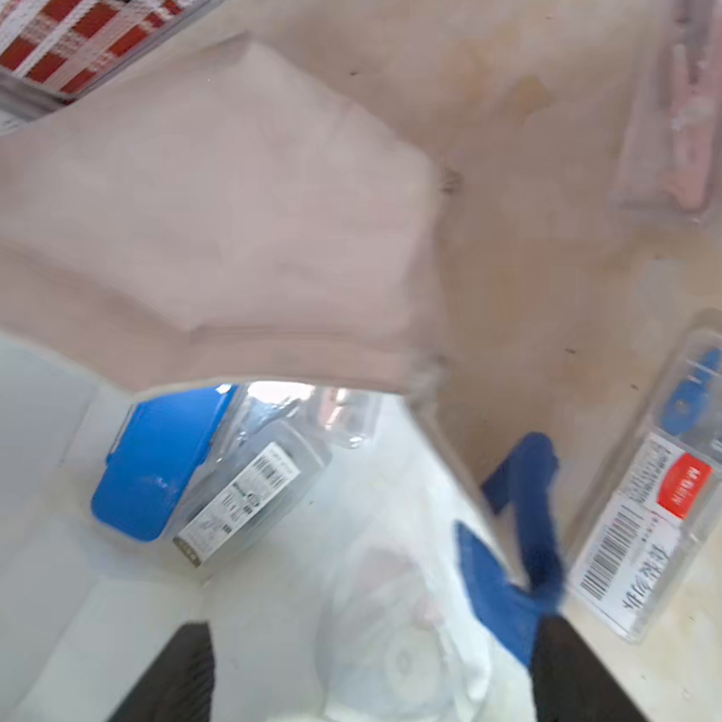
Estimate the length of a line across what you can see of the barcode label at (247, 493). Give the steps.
True span: about 8.6 cm
Edges: (184, 552), (287, 456)
Span in the image = sqrt((287 - 184)^2 + (552 - 456)^2) = 141 px
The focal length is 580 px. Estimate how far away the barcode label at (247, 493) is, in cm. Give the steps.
Distance from the camera = focal length * true span / span in the image = 580 * 8.6 / 141 = 35.4 cm
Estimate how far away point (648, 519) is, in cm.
25.8
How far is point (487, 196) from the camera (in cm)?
33.8
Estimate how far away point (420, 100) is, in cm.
38.2
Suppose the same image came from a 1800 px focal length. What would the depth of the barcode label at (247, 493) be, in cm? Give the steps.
Distance from the camera = focal length * true span / span in the image = 1800 * 8.6 / 141 = 109.8 cm
